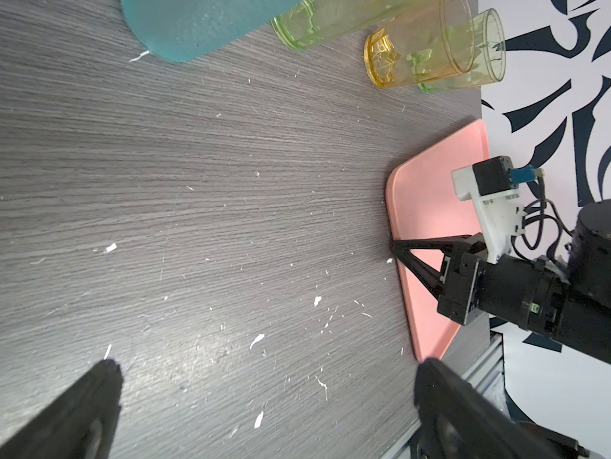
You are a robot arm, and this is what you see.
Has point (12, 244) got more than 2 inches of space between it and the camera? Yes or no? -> yes
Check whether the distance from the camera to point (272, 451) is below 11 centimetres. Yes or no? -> no
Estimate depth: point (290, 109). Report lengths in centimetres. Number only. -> 27.5
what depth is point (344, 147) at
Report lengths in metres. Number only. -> 0.335
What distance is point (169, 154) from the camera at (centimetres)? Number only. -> 19.5
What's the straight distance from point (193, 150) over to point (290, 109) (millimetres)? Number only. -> 107
